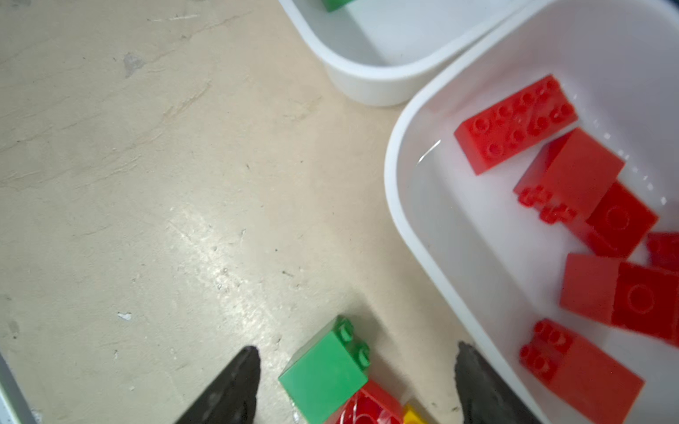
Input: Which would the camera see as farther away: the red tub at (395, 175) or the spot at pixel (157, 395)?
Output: The spot at pixel (157, 395)
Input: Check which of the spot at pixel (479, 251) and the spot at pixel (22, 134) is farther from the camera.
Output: The spot at pixel (22, 134)
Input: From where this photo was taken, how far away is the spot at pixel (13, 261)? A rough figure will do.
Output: 9 inches
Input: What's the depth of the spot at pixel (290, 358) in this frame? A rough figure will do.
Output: 8 inches
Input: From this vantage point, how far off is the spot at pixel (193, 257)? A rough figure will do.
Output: 8 inches
